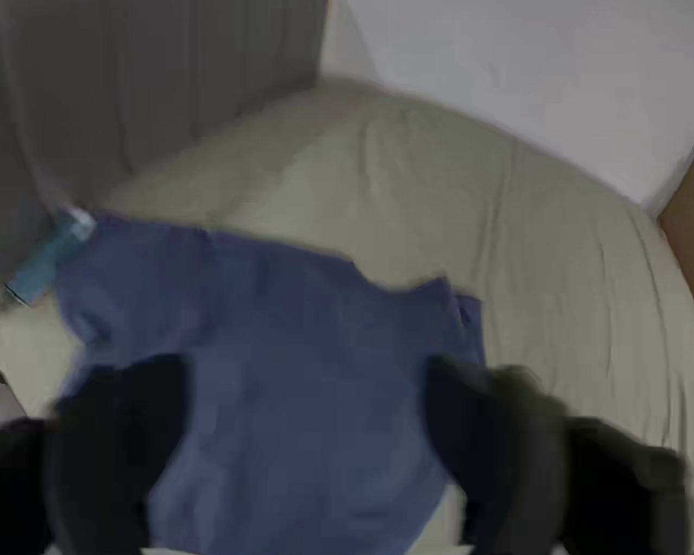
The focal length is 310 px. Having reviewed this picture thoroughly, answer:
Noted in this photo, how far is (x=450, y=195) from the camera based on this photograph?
0.50 m

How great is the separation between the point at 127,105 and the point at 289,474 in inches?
19.33

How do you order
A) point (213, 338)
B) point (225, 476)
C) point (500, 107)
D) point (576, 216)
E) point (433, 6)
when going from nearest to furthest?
point (225, 476), point (213, 338), point (576, 216), point (433, 6), point (500, 107)

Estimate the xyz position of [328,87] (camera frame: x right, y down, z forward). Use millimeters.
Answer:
(-40, -545, 770)

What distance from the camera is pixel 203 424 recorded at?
8.54 inches

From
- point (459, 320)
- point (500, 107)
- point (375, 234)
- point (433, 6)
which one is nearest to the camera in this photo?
point (459, 320)

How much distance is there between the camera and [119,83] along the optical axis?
27.9 centimetres

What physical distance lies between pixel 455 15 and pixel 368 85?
37.5 cm

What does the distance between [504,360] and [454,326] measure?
76 mm

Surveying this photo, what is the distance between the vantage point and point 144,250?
0.30 m

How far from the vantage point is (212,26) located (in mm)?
372

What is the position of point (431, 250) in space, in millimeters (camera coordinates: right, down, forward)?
(114, -34, 406)

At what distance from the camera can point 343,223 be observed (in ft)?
1.32

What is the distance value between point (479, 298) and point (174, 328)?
347 millimetres

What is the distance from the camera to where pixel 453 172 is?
0.56 meters

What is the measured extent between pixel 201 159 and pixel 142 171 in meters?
0.10

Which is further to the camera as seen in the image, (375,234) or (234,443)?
(375,234)

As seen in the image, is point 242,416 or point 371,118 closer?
point 242,416

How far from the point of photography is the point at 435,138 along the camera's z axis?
25.58 inches

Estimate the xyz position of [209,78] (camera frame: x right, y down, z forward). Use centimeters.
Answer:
(-24.9, -36.4, 44.3)

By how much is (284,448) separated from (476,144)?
763 mm

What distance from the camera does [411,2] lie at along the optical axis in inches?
26.67

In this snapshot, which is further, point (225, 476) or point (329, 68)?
point (329, 68)
